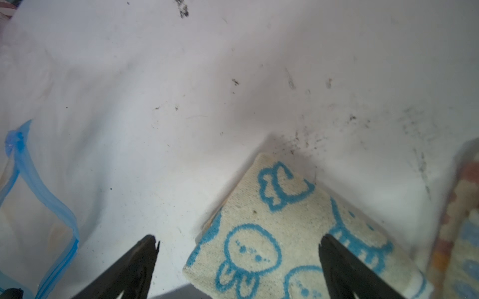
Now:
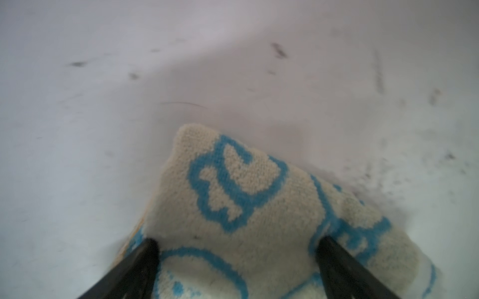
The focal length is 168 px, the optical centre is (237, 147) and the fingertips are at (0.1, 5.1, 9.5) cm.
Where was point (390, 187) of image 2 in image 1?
[314, 144]
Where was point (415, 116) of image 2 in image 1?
[319, 97]
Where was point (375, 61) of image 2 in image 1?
[286, 73]
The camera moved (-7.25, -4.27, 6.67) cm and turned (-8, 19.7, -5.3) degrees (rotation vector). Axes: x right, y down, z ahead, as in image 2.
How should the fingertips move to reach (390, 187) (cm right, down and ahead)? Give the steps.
Same point in image 1: (314, 144)
Lens distortion: small
Without the rotation = (314, 144) rotated by (8, -19.7, 5.3) degrees = (253, 125)
Shift in x = 253 − 390 = -137 px
Pixels from centre = 253 − 237 = 16 px
Depth = (focal length × move right − pixels from centre × move ahead) ÷ shift = (168 × (-7.25) − 16 × 6.67) ÷ (-137) = (-1218 − 106.72) ÷ (-137) = -1324.72 ÷ (-137) = 9.7 cm
Right of the camera = (x − centre x) × depth ÷ focal length = (390 − 237) × 9.7 ÷ 168 = 8.8 cm
Down from the camera = (y − centre y) × depth ÷ focal length = (187 − 147) × 9.7 ÷ 168 = 2.3 cm
From the fingertips = (right, down, depth) − fingertips = (8.8, 2.3, 9.7) − (0.1, 5.1, 9.5) = (8.7, -2.8, 0.2) cm
Would closing now pinch that exact spot? no
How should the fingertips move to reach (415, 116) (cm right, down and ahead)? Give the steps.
Same point in image 1: (319, 97)
Lens distortion: small
Without the rotation = (319, 97) rotated by (8, -19.7, 5.3) degrees = (263, 82)
Shift in x = 263 − 415 = -152 px
Pixels from centre = 263 − 237 = 26 px
Depth = (focal length × move right − pixels from centre × move ahead) ÷ shift = (168 × (-7.25) − 26 × 6.67) ÷ (-152) = (-1218 − 173.42) ÷ (-152) = -1391.42 ÷ (-152) = 9.2 cm
Right of the camera = (x − centre x) × depth ÷ focal length = (415 − 237) × 9.2 ÷ 168 = 9.7 cm
Down from the camera = (y − centre y) × depth ÷ focal length = (116 − 147) × 9.2 ÷ 168 = -1.7 cm
From the fingertips = (right, down, depth) − fingertips = (9.7, -1.7, 9.2) − (0.1, 5.1, 9.5) = (9.6, -6.8, -0.3) cm
Would closing now pinch that exact spot? no
